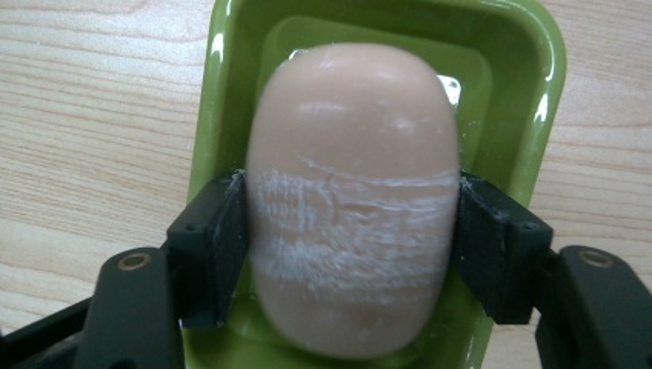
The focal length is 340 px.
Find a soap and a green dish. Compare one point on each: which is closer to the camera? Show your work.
Soap: pixel (354, 165), depth ≈ 7.2 cm
Green dish: pixel (489, 42), depth ≈ 9.6 cm
Compare the depths: 7.2 < 9.6
Closer to the camera: soap
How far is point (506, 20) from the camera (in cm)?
8.6
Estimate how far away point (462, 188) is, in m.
0.086
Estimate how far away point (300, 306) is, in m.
0.081
